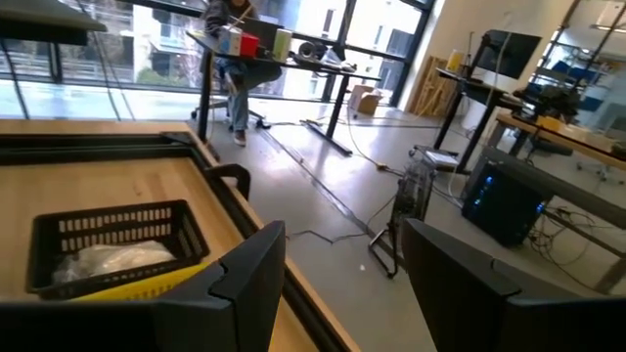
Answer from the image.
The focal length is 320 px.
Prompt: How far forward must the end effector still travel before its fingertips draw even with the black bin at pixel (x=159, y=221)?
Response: 26.8 cm.

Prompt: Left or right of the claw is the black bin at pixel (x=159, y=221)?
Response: Left.

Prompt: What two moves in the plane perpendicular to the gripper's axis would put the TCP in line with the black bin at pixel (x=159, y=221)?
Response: Left: 21.9 cm and down: 14.5 cm.

